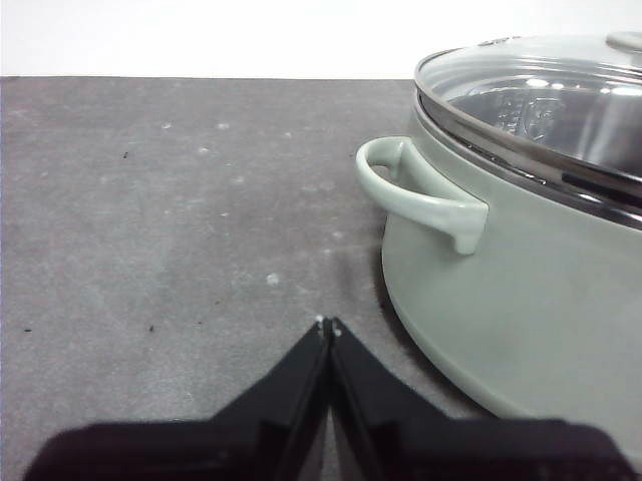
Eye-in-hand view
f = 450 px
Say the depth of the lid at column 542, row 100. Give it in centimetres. The camera is separated from the lid at column 542, row 100 by 31.8 cm.
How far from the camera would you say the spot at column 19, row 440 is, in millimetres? The spot at column 19, row 440 appears at a camera distance of 219 mm.
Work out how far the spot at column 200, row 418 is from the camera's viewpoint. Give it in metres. Seen from the camera, the spot at column 200, row 418 lies at a depth of 0.233 m.
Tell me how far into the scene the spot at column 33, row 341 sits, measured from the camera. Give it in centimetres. The camera sees the spot at column 33, row 341 at a depth of 26.9 cm.
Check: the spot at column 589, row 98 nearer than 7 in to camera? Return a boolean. false
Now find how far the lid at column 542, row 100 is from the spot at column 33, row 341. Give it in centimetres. The actual distance between the spot at column 33, row 341 and the lid at column 542, row 100 is close to 36.1 cm.
